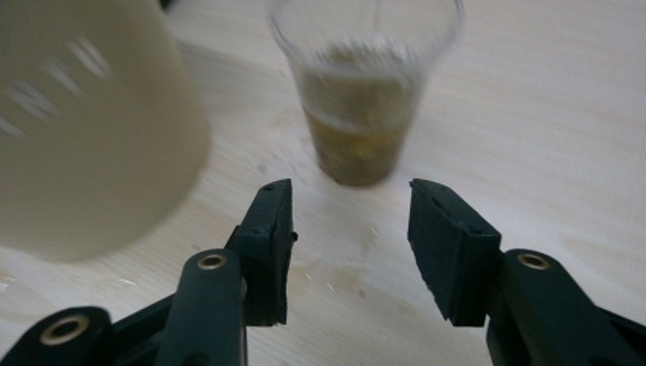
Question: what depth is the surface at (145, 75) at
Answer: The depth is 5.5 in.

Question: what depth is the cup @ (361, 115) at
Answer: The depth is 5.2 in.

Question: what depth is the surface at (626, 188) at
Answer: The depth is 7.1 in.

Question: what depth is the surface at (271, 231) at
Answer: The depth is 2.9 in.

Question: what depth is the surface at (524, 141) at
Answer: The depth is 7.9 in.

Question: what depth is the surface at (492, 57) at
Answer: The depth is 9.4 in.

